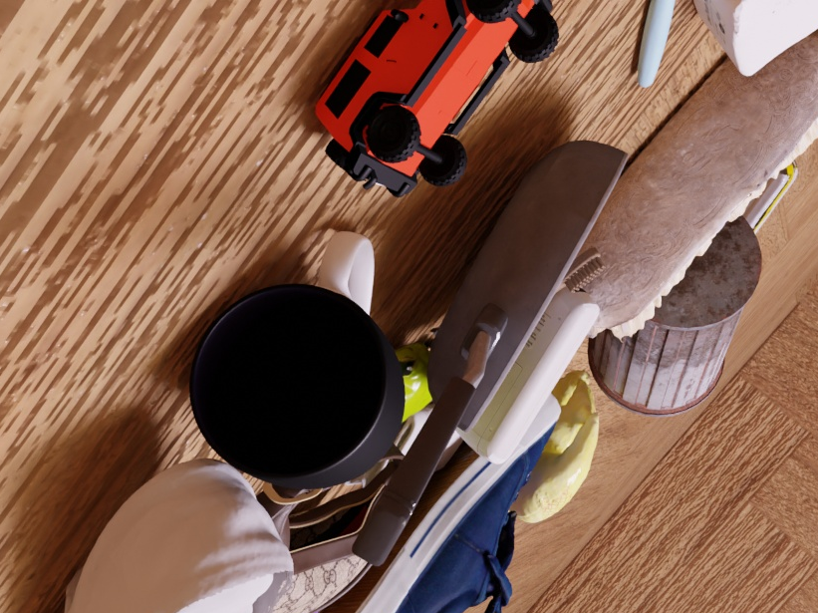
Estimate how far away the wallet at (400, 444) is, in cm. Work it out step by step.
Opposite edges: (432, 405), (355, 487)
Actual span ≈ 8.5 cm
Span in pixels = √((432 - 355)² + (487 - 405)²) = 112 px
Focal length ≈ 910 px
Depth = focal length × actual span / span in pixels = 910 × 8.5 / 112 = 69.1 cm
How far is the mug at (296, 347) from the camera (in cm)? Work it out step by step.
Opposite edges: (337, 233), (335, 485)
Actual span ≈ 11.7 cm
Span in pixels = √((337 - 335)² + (485 - 233)²) = 252 px
Depth = focal length × actual span / span in pixels = 910 × 11.7 / 252 = 42.2 cm
